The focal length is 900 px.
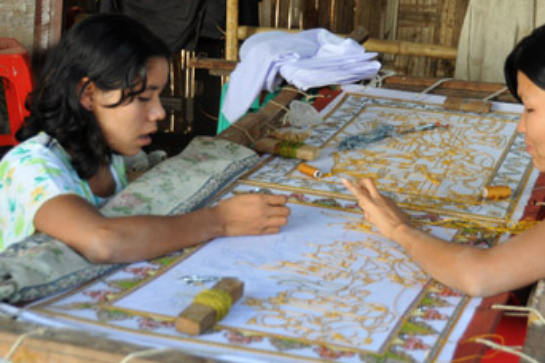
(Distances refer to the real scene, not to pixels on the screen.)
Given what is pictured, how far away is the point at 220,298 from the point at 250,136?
143 cm

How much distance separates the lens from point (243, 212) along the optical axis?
2.36 metres

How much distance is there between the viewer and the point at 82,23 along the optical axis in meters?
2.39

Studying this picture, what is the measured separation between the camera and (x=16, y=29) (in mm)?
5938

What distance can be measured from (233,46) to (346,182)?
117 inches

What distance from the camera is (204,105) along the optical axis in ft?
24.2

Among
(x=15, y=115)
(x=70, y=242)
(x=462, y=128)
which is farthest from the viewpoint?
(x=15, y=115)

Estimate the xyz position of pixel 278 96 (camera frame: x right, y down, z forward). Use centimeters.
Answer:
(2, -35, 374)

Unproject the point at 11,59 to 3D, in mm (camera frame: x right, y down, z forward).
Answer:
(-1391, -652, 4938)

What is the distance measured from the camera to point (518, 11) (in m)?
4.83

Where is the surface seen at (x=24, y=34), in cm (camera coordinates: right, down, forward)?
(-159, -95, 592)

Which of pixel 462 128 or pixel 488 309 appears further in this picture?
pixel 462 128

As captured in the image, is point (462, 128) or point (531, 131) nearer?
point (531, 131)

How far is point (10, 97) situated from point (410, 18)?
3.22 m

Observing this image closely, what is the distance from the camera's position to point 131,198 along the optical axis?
246cm

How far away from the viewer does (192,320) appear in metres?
1.71

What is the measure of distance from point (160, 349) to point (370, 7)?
19.0ft

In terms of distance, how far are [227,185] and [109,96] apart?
20.7 inches

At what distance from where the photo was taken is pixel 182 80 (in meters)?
7.39

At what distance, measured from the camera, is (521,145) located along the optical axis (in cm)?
329

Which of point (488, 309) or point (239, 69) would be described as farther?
point (239, 69)

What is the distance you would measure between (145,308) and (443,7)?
5499mm

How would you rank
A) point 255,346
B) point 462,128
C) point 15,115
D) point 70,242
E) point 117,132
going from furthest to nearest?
point 15,115 > point 462,128 > point 117,132 > point 70,242 > point 255,346
